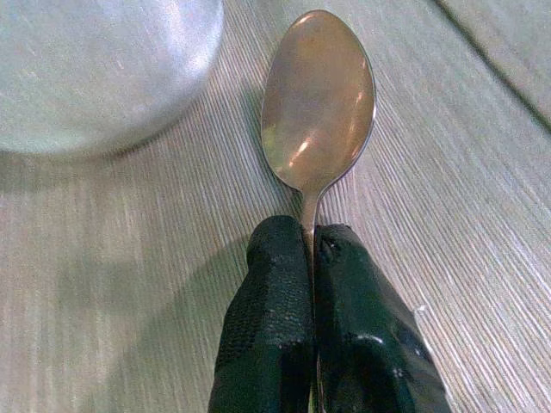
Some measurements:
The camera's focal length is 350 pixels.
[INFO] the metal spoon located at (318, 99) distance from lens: 0.112 meters.
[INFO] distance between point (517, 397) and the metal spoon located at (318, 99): 0.102 meters.
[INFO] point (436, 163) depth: 0.122 meters.
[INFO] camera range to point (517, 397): 0.095 meters.
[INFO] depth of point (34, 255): 0.123 meters.
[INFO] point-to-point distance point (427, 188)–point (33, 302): 0.138 meters.
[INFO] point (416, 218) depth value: 0.116 meters.
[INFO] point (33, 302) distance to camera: 0.116 meters.
